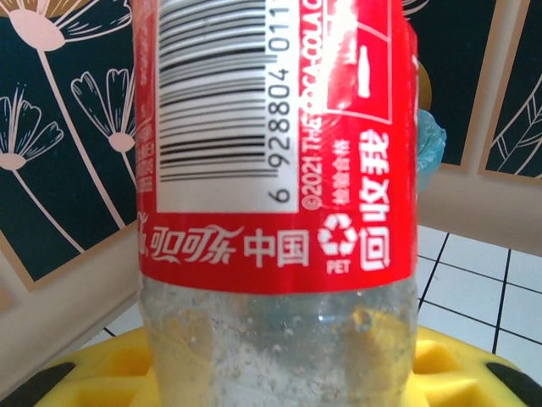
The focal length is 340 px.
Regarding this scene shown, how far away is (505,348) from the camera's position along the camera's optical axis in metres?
0.433

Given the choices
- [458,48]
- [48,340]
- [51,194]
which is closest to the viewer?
[51,194]

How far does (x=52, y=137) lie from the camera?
1.438 ft

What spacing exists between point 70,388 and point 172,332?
18mm

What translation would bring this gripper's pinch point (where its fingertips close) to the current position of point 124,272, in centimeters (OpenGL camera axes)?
(-25.4, -8.3, -48.7)

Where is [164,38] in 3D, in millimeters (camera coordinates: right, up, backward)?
(-20, 33, -65)

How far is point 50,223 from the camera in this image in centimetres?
46.3

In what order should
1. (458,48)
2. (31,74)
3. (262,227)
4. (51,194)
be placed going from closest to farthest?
1. (262,227)
2. (31,74)
3. (51,194)
4. (458,48)

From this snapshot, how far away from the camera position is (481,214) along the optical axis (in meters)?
0.653

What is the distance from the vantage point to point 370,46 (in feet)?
0.205

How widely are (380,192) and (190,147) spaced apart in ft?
0.121

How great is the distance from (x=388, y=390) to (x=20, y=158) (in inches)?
19.55

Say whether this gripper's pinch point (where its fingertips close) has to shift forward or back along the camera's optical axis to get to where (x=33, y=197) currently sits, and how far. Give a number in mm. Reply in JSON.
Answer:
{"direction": "forward", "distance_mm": 343}

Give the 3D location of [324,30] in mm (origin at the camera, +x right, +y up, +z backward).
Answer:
(10, 31, -60)

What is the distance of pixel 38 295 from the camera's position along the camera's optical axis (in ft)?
1.546

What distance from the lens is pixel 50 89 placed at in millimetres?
423

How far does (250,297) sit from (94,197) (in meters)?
0.518

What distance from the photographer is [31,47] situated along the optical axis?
0.397 metres

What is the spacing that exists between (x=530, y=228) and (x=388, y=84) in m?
0.720

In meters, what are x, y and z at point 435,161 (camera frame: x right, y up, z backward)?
(0.155, 0.041, -0.311)

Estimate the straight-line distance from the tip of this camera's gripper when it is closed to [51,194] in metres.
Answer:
0.471

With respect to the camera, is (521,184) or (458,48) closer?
(458,48)

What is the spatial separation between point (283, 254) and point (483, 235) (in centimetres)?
74.6

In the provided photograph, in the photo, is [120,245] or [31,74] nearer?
[31,74]

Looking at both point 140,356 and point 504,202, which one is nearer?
point 140,356

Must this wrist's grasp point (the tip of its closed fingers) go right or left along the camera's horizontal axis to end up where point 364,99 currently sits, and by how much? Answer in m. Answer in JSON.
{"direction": "right", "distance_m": 0.016}

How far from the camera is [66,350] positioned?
0.502 m
